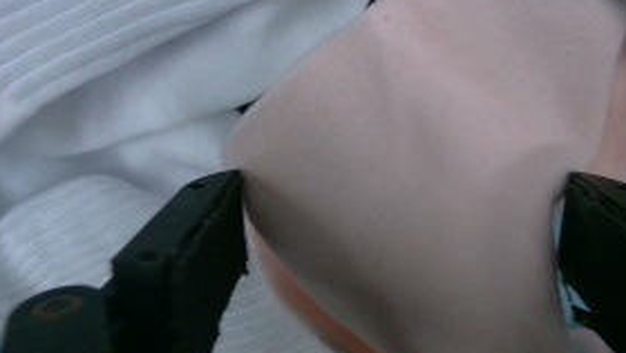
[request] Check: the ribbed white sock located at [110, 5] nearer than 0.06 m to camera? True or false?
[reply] False
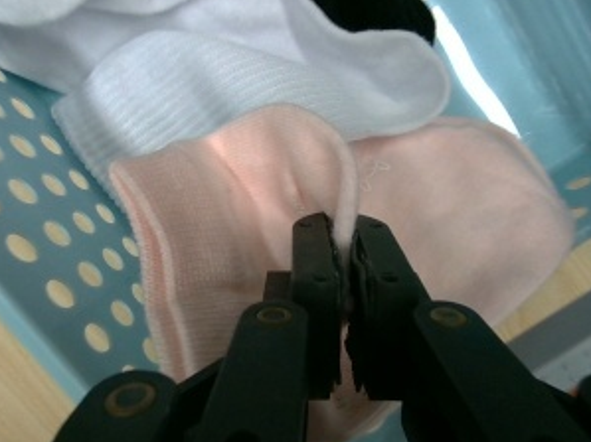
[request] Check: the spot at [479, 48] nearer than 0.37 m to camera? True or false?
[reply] True
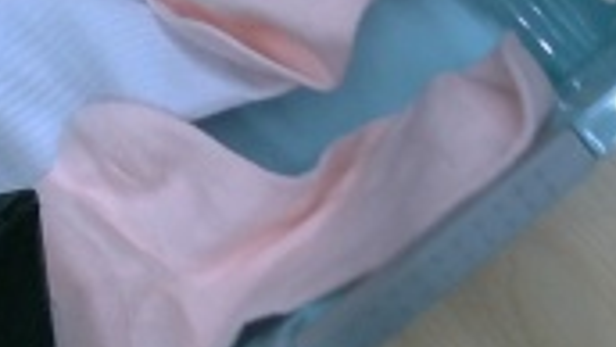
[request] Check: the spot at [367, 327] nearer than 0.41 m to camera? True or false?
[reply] True
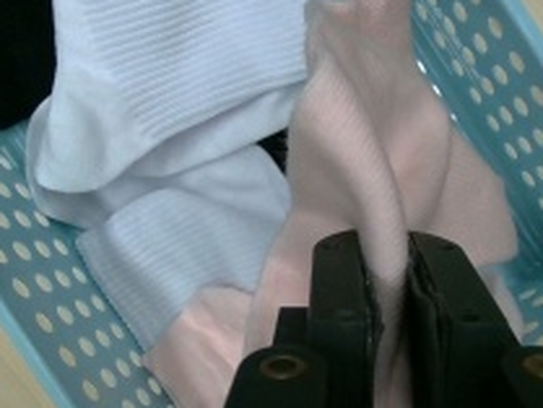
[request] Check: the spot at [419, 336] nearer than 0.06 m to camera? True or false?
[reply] False
